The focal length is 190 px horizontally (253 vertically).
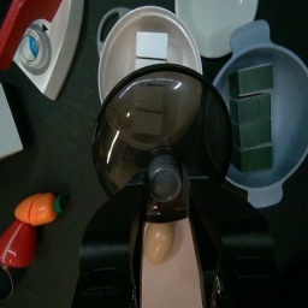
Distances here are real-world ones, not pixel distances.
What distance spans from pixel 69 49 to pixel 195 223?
24.4 cm

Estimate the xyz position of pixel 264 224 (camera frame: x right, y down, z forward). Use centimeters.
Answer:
(4.3, 2.1, 7.3)

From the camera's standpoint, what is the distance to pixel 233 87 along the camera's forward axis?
224mm

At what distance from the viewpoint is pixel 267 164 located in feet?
0.737

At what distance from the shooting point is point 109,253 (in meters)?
0.071

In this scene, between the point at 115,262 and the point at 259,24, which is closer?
the point at 115,262

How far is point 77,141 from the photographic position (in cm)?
29.3

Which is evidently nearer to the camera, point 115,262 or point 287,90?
point 115,262

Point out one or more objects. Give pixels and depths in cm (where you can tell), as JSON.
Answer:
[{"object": "carrot", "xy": [36, 207], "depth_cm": 28.7}, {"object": "dark see-through pot lid", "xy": [164, 126]}, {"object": "white plate", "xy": [221, 18], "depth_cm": 24.4}, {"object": "white pot", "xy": [142, 46], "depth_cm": 22.0}, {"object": "toy iron", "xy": [42, 42], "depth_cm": 24.0}]

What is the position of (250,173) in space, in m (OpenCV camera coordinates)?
(0.122, 0.020, 0.238)

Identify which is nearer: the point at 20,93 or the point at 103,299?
the point at 103,299

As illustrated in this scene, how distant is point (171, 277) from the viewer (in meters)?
0.309

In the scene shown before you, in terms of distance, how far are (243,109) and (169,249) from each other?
17.0 centimetres

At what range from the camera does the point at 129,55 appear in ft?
0.763

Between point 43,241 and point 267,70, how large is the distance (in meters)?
0.388

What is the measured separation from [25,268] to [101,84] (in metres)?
0.298

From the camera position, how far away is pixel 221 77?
0.215m

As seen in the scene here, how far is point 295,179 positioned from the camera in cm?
26.4
